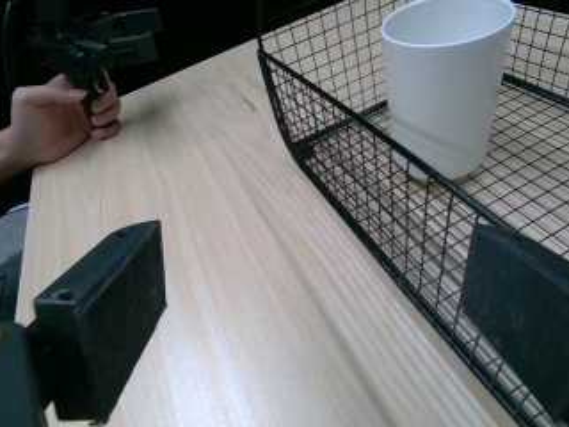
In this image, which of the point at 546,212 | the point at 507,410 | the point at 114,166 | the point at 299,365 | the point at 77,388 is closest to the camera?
the point at 77,388

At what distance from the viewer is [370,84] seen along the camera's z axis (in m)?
0.410

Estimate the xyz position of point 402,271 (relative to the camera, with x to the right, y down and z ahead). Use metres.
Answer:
(0.074, 0.036, 0.243)

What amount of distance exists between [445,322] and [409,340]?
0.071ft

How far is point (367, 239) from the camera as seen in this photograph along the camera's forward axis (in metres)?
0.261

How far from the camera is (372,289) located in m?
0.241

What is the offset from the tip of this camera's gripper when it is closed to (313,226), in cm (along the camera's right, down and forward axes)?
(1.6, 0.3, 17.6)

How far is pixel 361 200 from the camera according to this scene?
294 mm

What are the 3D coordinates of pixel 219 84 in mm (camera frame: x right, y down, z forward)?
(-84, -167, 499)

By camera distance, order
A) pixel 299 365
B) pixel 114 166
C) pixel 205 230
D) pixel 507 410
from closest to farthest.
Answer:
pixel 507 410
pixel 299 365
pixel 205 230
pixel 114 166

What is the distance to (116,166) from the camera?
16.36 inches

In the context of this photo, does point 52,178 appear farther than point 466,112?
Yes

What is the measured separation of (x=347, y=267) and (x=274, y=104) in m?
0.152

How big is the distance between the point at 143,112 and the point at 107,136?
0.189ft

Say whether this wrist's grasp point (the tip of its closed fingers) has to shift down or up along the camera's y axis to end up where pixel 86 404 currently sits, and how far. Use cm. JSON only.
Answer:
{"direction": "down", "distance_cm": 2.6}

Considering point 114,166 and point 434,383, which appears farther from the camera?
point 114,166

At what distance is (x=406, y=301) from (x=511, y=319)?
15.3cm

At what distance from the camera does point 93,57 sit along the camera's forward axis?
360 mm

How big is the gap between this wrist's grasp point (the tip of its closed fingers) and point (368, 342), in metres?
0.132

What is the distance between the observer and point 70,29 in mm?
393

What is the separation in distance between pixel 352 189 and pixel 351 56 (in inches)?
9.26

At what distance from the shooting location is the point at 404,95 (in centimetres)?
23.7

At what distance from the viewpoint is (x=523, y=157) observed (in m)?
0.287

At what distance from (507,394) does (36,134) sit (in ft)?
1.575

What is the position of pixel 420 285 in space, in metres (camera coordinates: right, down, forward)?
(0.077, 0.041, 0.221)

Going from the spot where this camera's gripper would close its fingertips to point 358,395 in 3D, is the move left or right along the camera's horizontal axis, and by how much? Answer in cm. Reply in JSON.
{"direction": "right", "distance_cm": 3.2}

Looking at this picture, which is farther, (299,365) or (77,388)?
(299,365)
